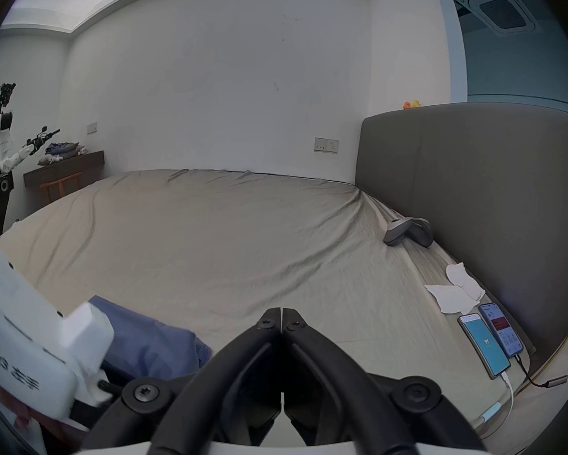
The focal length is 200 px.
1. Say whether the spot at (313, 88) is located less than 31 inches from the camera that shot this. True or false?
false
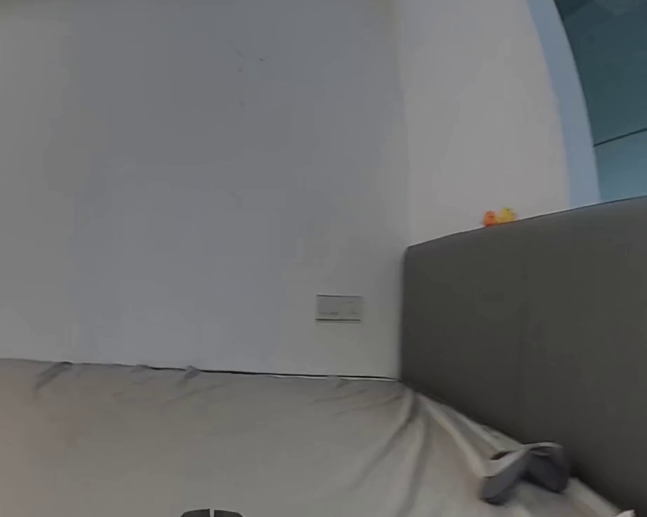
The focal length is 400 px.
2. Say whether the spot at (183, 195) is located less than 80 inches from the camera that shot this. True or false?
true
